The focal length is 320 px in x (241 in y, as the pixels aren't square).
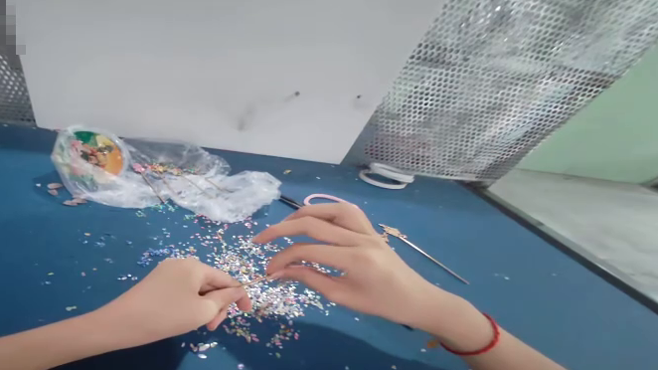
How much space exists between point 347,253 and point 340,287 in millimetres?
38

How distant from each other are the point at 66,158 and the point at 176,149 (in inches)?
8.98

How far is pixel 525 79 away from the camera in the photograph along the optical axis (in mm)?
803

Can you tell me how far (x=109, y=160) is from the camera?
1.247ft

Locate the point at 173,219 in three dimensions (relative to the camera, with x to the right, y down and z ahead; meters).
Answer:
(-0.185, 0.047, 0.366)

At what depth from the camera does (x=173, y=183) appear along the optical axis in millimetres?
449

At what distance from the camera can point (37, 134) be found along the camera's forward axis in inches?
18.95

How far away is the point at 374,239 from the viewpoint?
24.3 centimetres

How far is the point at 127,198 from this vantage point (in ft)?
1.212

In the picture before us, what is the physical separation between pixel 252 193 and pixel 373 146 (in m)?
0.407

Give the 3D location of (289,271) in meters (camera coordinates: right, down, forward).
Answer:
(-0.026, 0.087, 0.248)

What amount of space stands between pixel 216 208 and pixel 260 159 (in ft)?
0.938

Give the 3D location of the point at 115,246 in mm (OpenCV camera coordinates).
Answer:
(-215, 76, 279)

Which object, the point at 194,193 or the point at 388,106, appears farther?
the point at 388,106

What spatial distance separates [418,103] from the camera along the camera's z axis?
29.59 inches

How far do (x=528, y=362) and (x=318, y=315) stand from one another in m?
0.142

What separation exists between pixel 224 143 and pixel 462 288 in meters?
0.506

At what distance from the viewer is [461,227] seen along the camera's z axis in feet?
2.095

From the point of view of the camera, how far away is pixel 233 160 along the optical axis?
2.103 feet
